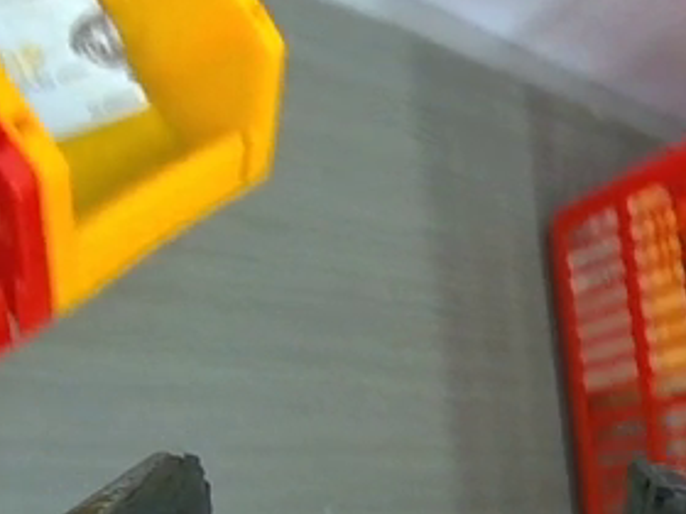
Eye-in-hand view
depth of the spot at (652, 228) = 51.4 cm
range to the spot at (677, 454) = 48.4 cm
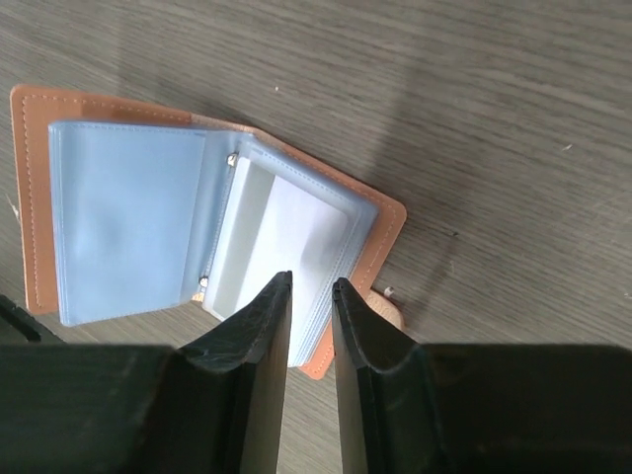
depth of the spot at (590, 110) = 11.4 cm
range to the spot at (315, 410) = 21.0 cm
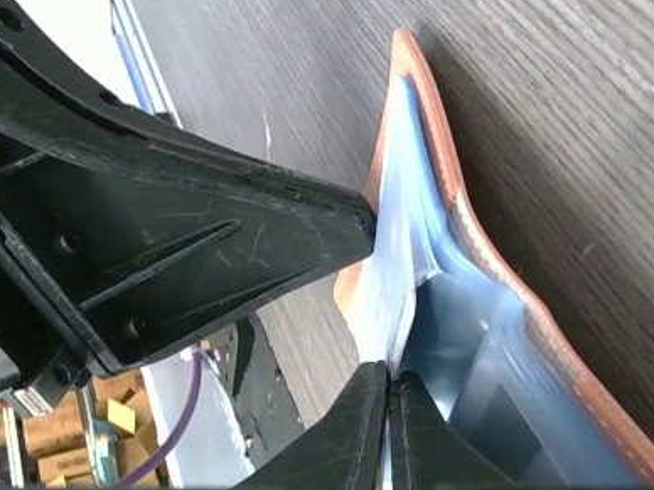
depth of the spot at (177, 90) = 43.6 cm
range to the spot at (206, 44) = 35.2 cm
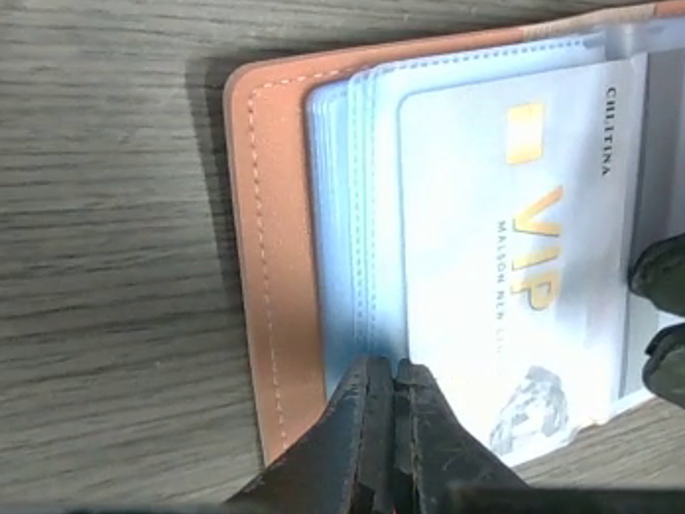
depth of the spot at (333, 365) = 14.6 cm
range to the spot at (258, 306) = 13.7 cm
